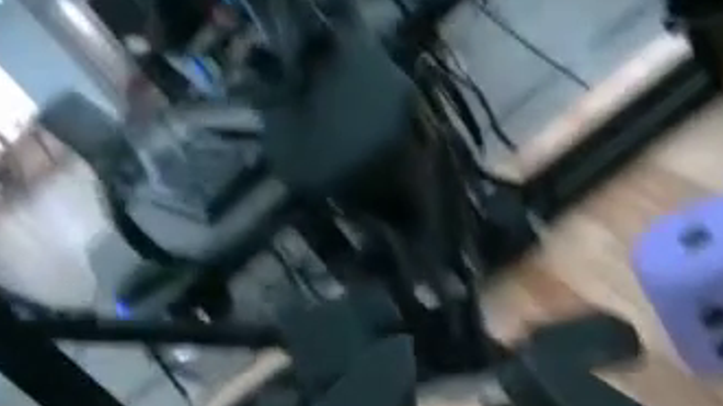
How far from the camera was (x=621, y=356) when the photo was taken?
26.7 cm

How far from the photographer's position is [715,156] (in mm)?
593

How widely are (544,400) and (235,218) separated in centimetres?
97.2

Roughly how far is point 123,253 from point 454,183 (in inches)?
39.21

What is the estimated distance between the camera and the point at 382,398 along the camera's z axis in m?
0.081

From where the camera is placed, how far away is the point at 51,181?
13.010 ft

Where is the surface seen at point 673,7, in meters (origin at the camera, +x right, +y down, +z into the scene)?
(0.265, -0.165, 0.599)

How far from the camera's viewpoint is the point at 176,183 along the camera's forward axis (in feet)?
4.267

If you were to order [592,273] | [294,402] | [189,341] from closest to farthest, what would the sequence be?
1. [294,402]
2. [592,273]
3. [189,341]

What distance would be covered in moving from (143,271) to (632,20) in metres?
2.617

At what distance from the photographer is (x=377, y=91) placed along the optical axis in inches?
10.72

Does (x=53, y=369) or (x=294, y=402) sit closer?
(x=294, y=402)

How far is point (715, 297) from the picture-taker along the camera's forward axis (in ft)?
1.259

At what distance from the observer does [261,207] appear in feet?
3.315

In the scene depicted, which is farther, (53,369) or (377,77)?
(53,369)

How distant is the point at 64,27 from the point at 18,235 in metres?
1.207

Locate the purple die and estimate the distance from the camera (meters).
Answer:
[721, 292], 0.383 meters

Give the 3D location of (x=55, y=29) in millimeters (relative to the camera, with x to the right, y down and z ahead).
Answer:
(-1494, -843, 3606)
